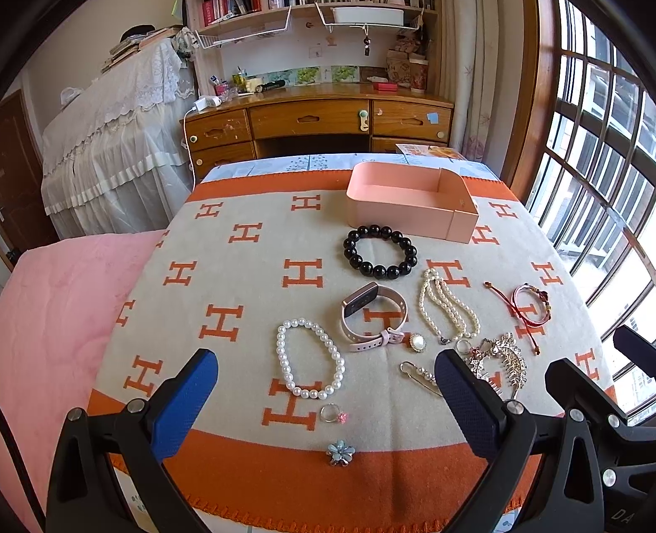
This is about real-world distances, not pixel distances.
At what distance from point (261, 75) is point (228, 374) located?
1.57 m

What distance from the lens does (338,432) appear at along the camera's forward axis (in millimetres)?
177

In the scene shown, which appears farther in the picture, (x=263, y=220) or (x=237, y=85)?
(x=237, y=85)

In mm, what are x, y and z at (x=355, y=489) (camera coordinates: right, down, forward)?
(22, 170, 141)

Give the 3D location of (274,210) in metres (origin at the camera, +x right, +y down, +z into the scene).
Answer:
(-0.083, -0.087, 0.391)

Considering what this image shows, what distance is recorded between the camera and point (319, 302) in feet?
0.88

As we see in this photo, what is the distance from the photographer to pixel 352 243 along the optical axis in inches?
12.33

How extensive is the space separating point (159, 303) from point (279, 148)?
3.454 feet

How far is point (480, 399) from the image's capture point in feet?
0.22

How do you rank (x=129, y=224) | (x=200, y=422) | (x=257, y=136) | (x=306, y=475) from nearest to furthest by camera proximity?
1. (x=306, y=475)
2. (x=200, y=422)
3. (x=257, y=136)
4. (x=129, y=224)

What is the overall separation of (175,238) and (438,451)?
445 mm

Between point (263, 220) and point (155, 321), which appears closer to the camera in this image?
point (155, 321)

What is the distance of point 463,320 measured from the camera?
236mm

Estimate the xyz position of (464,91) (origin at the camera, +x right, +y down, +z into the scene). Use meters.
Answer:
(0.533, -0.691, 0.727)

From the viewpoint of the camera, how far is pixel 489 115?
0.74m

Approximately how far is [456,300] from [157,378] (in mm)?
333

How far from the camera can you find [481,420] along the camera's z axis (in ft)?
0.20

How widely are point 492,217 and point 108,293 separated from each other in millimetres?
836

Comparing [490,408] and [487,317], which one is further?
[487,317]

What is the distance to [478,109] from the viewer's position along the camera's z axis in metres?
0.75

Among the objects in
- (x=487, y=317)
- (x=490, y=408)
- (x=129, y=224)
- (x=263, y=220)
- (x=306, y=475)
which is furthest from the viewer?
(x=129, y=224)

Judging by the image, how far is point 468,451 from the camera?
15.0 cm

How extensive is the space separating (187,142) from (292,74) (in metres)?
0.72
